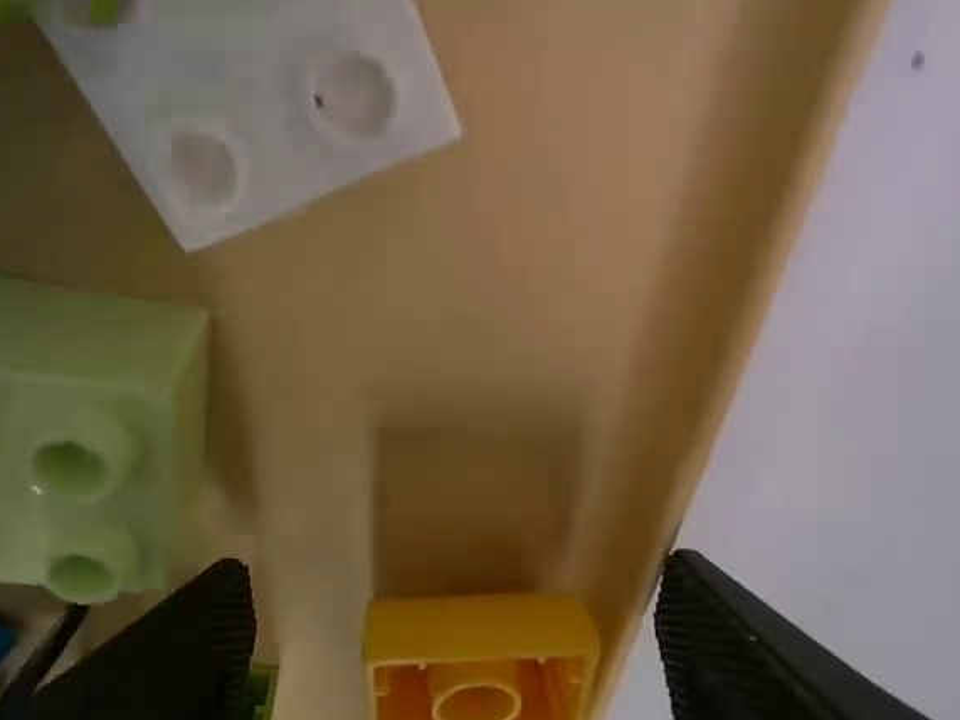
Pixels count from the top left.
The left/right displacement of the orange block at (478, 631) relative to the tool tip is 0.3 centimetres right.
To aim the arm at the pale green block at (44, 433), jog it 4.2 centimetres left and 3.7 centimetres up.
